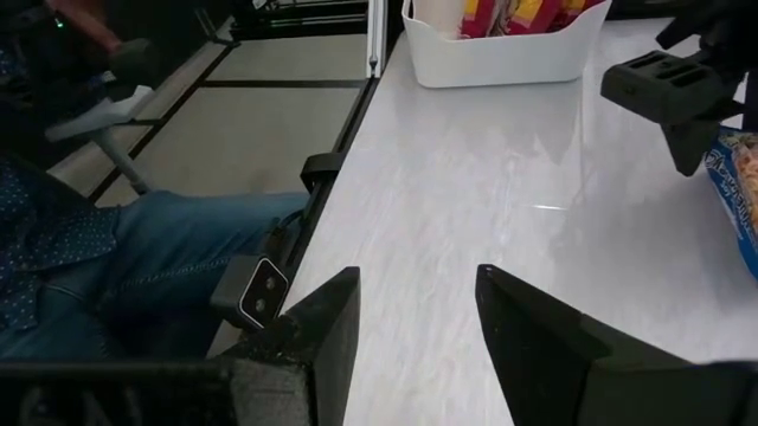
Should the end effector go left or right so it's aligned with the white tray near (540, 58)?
Right.
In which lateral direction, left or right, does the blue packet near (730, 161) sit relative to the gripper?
Right.
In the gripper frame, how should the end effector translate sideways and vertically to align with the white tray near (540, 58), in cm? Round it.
Right: 15 cm, up: 7 cm.
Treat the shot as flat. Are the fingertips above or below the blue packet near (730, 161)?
Below.
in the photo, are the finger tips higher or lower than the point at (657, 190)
Lower.
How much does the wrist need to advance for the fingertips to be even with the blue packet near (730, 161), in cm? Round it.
Roughly 17 cm.
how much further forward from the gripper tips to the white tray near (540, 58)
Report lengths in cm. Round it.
Roughly 31 cm.
